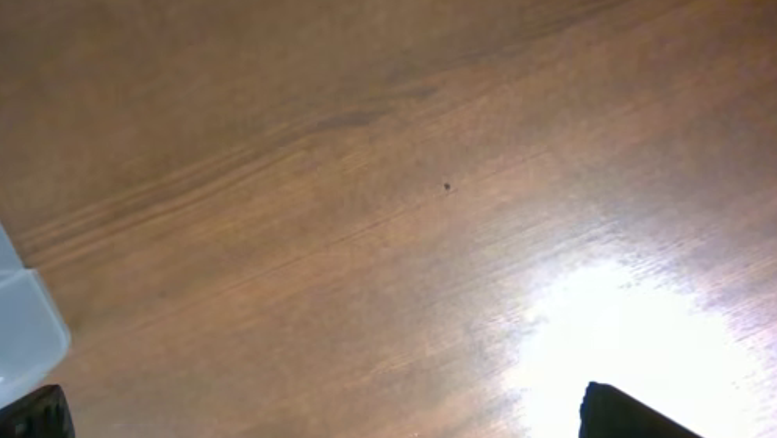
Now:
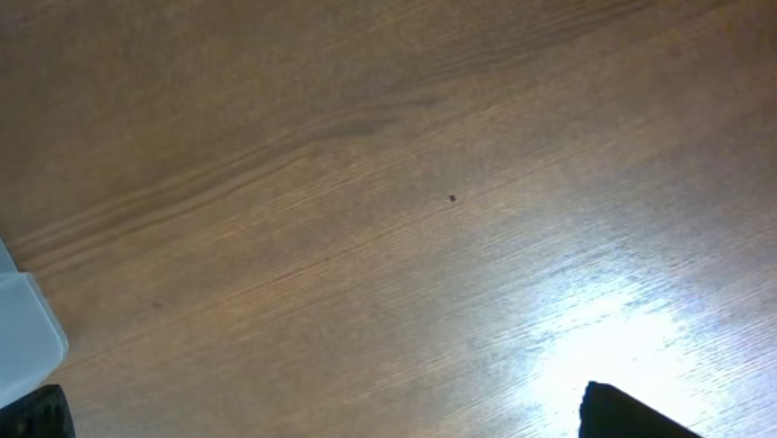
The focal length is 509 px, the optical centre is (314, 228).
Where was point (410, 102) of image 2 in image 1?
[404, 94]
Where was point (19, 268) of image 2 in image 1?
[25, 263]
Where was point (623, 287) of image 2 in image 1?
[613, 270]
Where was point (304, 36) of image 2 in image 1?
[300, 32]
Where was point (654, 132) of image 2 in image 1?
[642, 119]
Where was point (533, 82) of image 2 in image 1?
[524, 72]
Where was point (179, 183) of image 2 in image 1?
[181, 176]
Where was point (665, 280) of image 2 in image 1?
[655, 263]
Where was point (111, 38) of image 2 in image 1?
[115, 37]
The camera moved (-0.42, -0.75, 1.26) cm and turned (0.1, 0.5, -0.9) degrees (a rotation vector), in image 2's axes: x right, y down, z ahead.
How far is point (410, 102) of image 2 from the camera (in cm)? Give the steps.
Same point in image 1: (404, 94)
Lens distortion: small
With the camera's turn undone = (404, 94) rotated by (-0.1, -0.5, 0.9) degrees = (401, 97)
Shift in x = 401 - 410 = -9 px, too small to triangulate
Estimated depth: about 36.8 cm
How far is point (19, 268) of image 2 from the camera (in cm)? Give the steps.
Same point in image 1: (25, 263)
Lens distortion: small
With the camera's turn undone = (25, 263) rotated by (-0.1, -0.5, 0.9) degrees = (19, 259)
Shift in y = 259 - 268 = -9 px, too small to triangulate
Estimated depth: about 37.8 cm
